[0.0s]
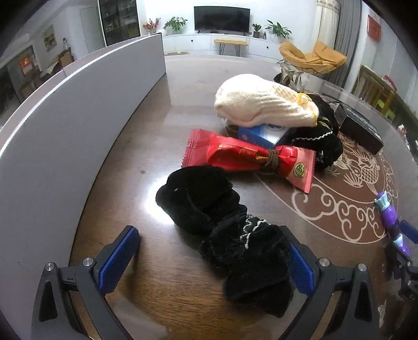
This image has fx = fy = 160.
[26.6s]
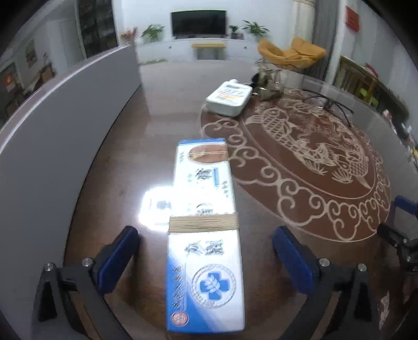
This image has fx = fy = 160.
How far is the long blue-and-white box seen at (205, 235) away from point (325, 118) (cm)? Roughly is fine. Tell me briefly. Around 29 cm, point to point.
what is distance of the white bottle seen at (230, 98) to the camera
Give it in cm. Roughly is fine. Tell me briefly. The white bottle seen at (230, 98) sits about 19 cm away.
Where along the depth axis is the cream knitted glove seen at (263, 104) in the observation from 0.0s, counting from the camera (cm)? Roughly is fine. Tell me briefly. Approximately 11 cm.
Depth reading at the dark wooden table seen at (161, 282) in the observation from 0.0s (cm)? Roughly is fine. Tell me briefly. 9 cm from the camera.
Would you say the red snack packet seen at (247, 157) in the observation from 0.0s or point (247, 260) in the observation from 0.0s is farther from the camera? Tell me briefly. Probably the red snack packet seen at (247, 157) in the observation from 0.0s.
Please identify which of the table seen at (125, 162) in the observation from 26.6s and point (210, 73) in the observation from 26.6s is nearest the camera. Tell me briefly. Closer: the table seen at (125, 162) in the observation from 26.6s
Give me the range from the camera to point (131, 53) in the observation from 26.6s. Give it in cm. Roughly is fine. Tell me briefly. That's 20 cm.
